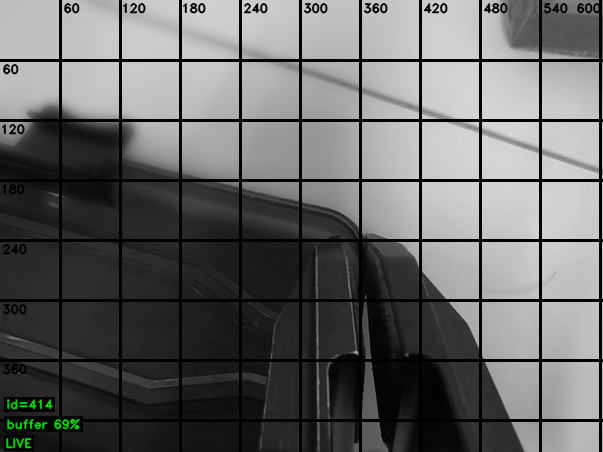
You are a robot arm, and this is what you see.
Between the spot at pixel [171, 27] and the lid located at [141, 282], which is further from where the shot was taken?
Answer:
spot at pixel [171, 27]
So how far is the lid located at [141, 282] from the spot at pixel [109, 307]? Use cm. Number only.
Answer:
1.2
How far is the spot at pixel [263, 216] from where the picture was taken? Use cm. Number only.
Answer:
10.4
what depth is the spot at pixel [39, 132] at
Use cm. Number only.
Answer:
11.4
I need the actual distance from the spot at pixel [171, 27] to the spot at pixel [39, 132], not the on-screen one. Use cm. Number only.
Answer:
6.7
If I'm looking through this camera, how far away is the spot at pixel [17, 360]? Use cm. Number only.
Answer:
11.1
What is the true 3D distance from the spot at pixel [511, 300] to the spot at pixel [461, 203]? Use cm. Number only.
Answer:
3.3
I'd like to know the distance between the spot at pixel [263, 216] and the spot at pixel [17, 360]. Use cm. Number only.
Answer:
8.8
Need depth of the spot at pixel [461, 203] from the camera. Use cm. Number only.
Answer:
12.2
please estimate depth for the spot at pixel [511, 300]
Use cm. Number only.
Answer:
11.0
